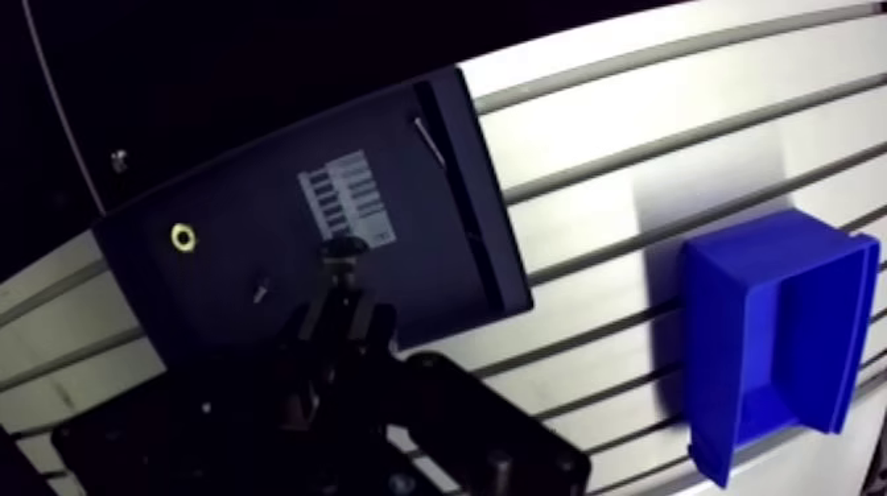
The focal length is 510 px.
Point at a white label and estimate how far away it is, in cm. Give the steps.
Pixel: (339, 190)
Edge pixels: (314, 220), (379, 194)
Size in pixels = sqrt((379 - 314)^2 + (220 - 194)^2) = 70 px
Real size ≈ 3.6 cm
Depth = focal length * real size / size in pixels = 510 * 3.6 / 70 = 26.2 cm
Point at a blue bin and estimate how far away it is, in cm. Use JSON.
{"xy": [780, 275], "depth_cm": 20.3}
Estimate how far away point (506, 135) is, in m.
0.248
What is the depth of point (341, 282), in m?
0.168
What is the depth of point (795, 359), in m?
0.291
